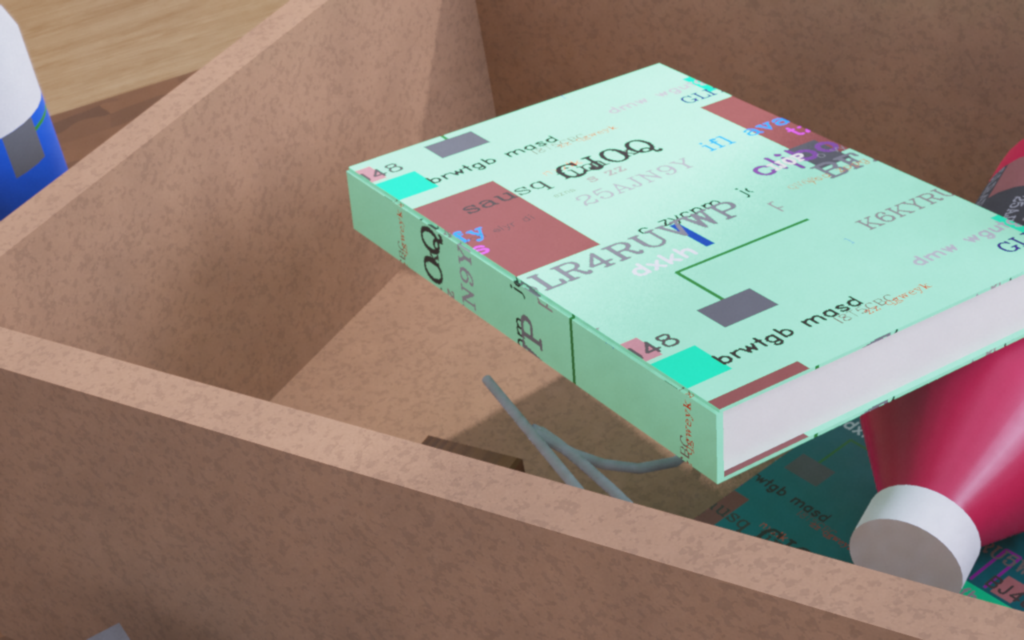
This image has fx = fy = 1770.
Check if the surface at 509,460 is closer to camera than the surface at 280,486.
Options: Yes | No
No
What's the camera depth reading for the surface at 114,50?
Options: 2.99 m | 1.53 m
2.99 m
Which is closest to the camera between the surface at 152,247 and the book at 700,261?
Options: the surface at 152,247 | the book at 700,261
the book at 700,261
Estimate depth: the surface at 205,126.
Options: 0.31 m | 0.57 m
0.57 m
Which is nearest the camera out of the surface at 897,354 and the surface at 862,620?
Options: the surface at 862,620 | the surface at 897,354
the surface at 862,620
